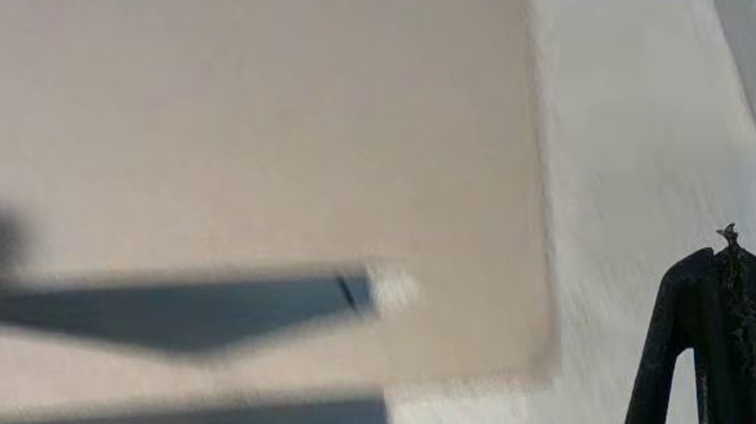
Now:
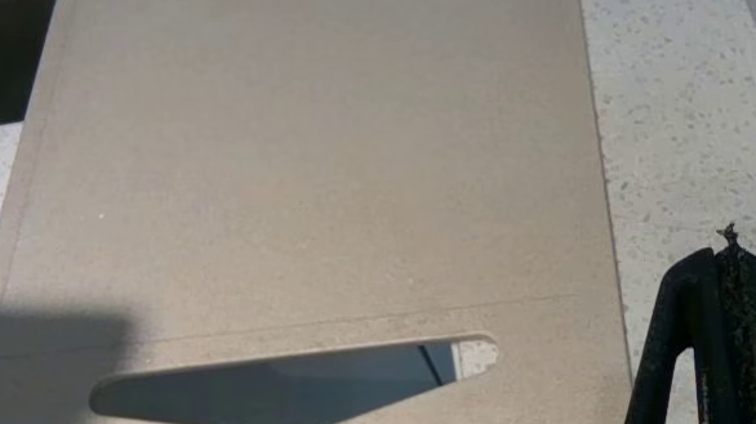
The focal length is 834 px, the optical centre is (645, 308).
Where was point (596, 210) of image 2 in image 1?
[528, 144]
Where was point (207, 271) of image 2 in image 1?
[105, 177]
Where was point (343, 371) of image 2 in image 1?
[253, 294]
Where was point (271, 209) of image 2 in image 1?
[179, 115]
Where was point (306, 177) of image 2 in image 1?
[218, 83]
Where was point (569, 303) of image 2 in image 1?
[495, 238]
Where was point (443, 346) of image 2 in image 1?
[361, 273]
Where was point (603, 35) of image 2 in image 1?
out of view
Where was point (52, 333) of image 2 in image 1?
out of view
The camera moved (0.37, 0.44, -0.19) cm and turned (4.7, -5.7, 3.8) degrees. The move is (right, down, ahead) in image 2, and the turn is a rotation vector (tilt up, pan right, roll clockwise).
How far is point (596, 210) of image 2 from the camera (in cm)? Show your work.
Same point in image 1: (528, 144)
Lens distortion: small
Without the rotation = (528, 144) rotated by (-4.7, 5.7, -3.8) degrees = (604, 220)
Parallax in y = 220 - 210 = 10 px
Pixels from centre = 220 - 308 = -88 px
Depth = (focal length × move down - pixels from centre × move ahead) / parallax = (834 × 0.44 - (-88) × (-0.19)) / 10 = (366.96 - 16.72) / 10 = 350.24 / 10 = 35.0 cm
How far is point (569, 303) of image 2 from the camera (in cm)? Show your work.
Same point in image 1: (495, 238)
Lens distortion: small
Without the rotation = (495, 238) rotated by (-4.7, 5.7, -3.8) degrees = (578, 314)
Parallax in y = 314 - 303 = 11 px
Pixels from centre = 314 - 308 = 6 px
Depth = (focal length × move down - pixels from centre × move ahead) / parallax = (834 × 0.44 - 6 × (-0.19)) / 11 = (366.96 - (-1.14)) / 11 = 368.1 / 11 = 33.5 cm
